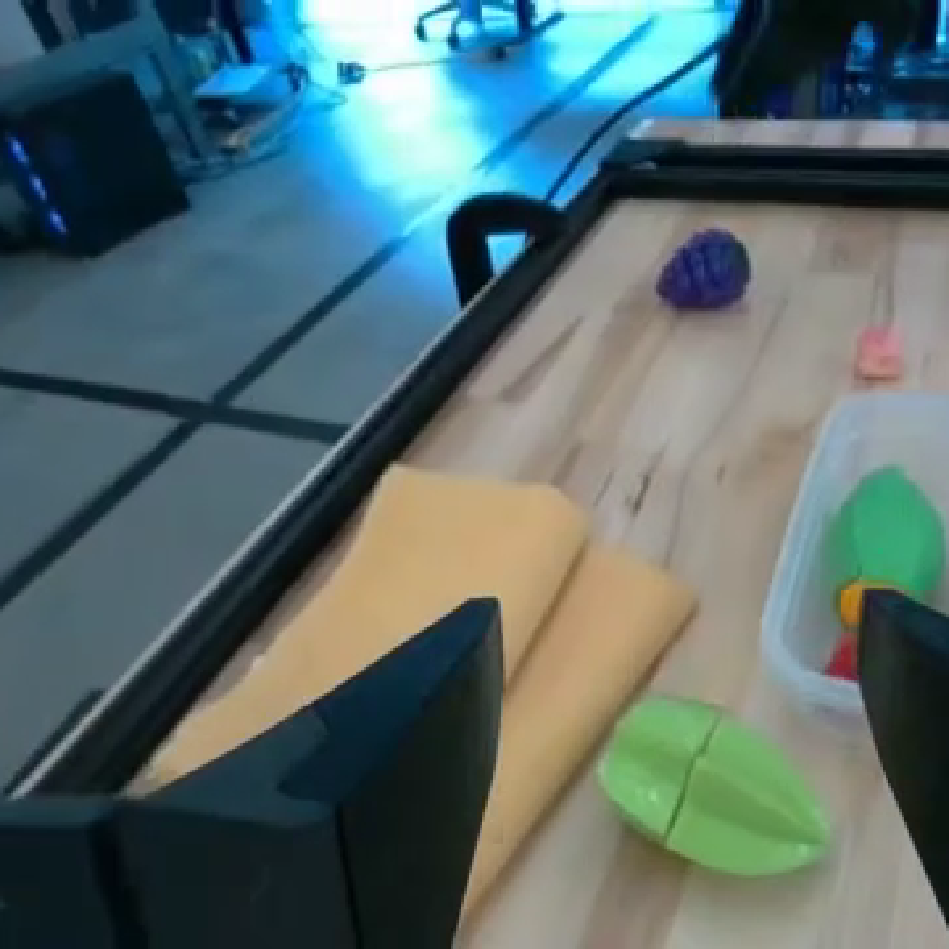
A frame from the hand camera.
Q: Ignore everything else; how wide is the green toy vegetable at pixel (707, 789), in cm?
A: about 4.7 centimeters
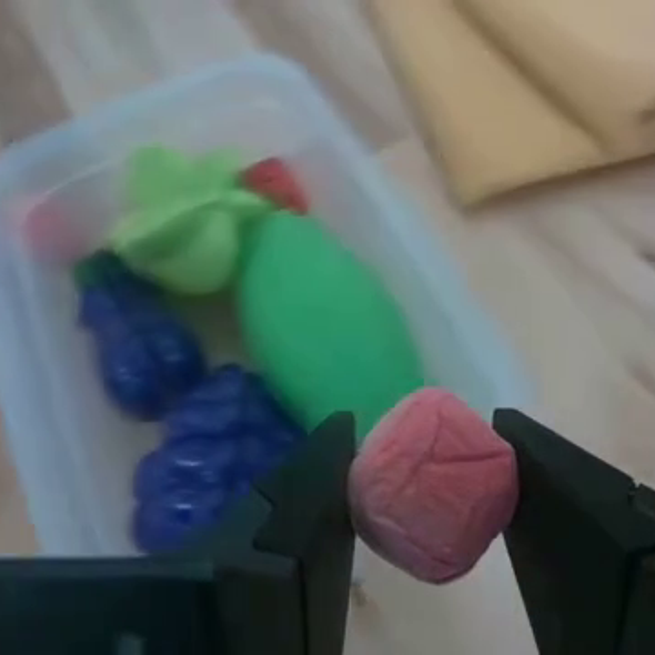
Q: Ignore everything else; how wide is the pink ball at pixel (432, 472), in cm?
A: about 2.4 centimeters
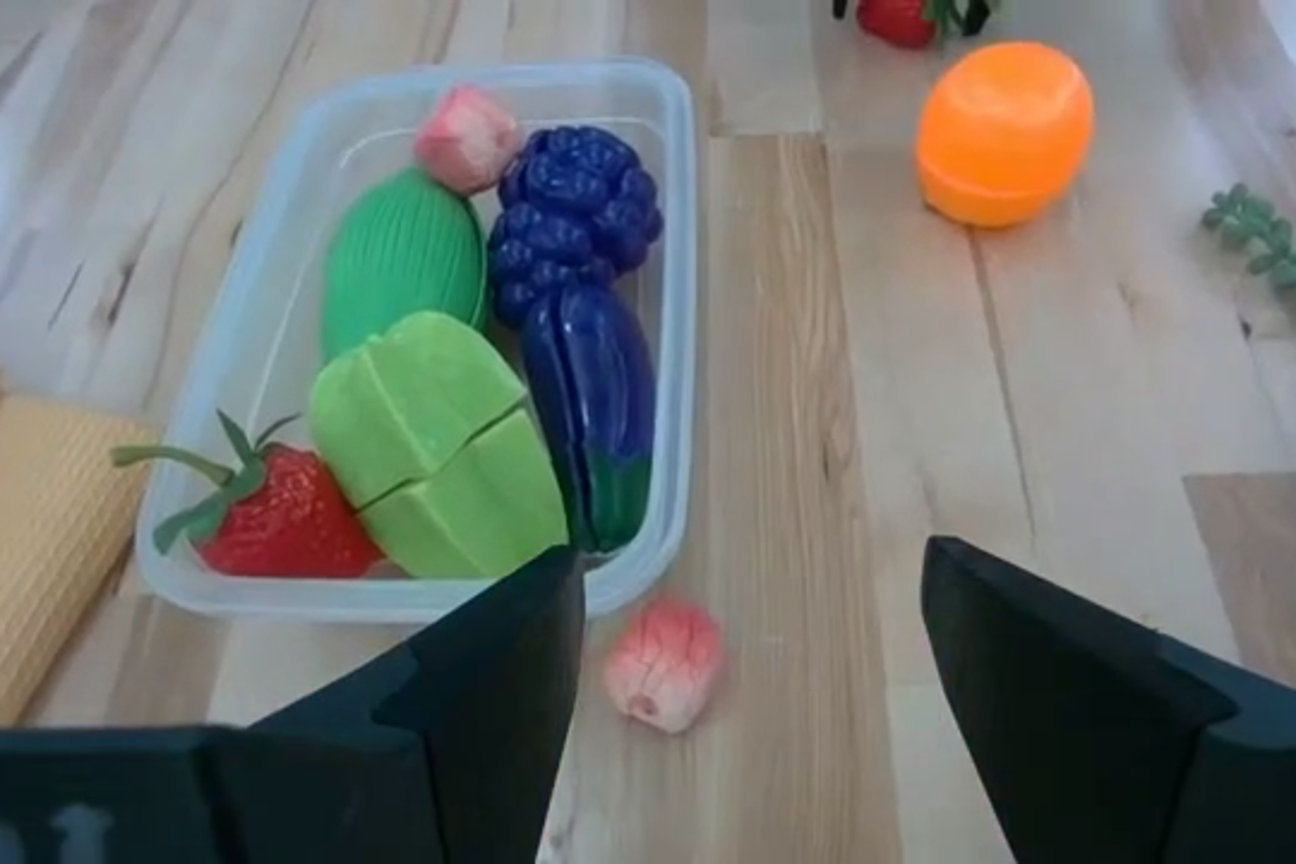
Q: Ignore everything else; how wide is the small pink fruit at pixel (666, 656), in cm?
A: about 2.4 centimeters
